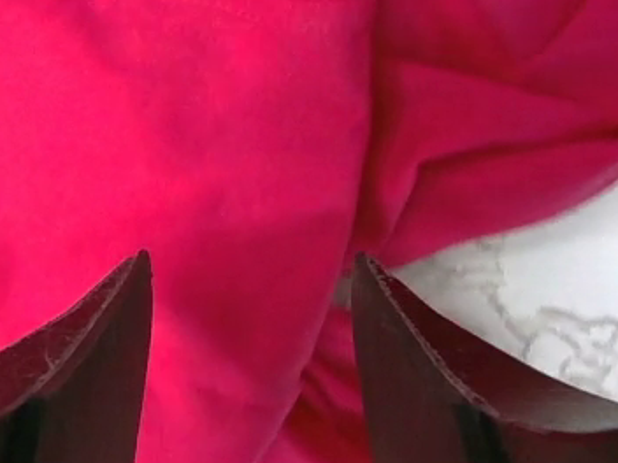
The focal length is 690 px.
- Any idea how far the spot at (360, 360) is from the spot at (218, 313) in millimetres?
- Roughly 44 millimetres
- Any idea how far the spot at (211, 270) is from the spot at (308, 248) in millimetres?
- Roughly 24 millimetres
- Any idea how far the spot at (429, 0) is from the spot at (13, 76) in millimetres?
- Roughly 101 millimetres
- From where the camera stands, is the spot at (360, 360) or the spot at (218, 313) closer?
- The spot at (360, 360)
